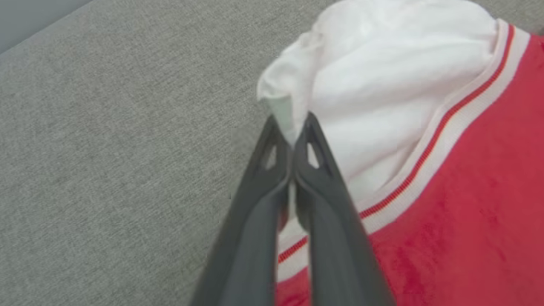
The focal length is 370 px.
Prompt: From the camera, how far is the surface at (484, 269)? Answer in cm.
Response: 16.1 cm

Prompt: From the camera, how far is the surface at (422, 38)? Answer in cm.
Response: 14.1 cm

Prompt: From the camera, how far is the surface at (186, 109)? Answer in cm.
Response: 19.4 cm

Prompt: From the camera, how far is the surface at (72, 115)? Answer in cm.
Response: 20.2 cm

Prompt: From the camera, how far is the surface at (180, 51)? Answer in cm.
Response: 20.7 cm

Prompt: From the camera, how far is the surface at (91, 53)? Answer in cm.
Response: 21.7 cm

